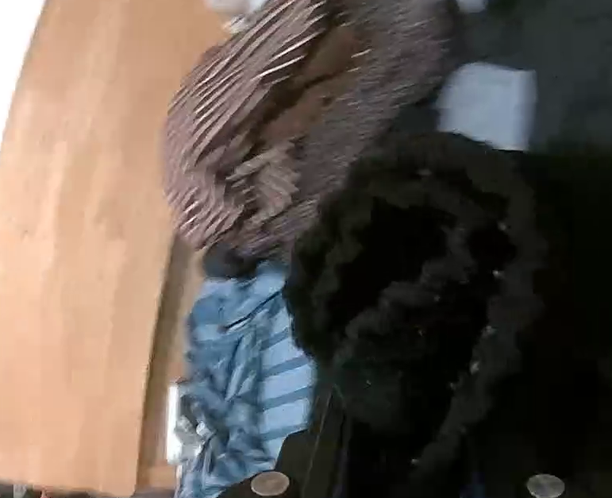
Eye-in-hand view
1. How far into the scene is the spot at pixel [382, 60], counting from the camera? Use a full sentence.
The spot at pixel [382, 60] sits 41.8 cm from the camera.
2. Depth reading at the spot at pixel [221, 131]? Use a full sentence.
As far as I can tell, the spot at pixel [221, 131] is 48.4 cm from the camera.
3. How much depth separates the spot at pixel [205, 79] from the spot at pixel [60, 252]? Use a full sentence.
Relative to the camera, the spot at pixel [60, 252] is deeper than the spot at pixel [205, 79] by 22.2 cm.
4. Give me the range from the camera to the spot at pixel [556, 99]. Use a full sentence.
The picture puts the spot at pixel [556, 99] at a depth of 28.9 cm.
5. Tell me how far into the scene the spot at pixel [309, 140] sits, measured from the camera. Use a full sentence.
In this image, the depth of the spot at pixel [309, 140] is roughly 46.8 cm.
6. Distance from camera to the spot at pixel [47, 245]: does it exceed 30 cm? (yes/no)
yes
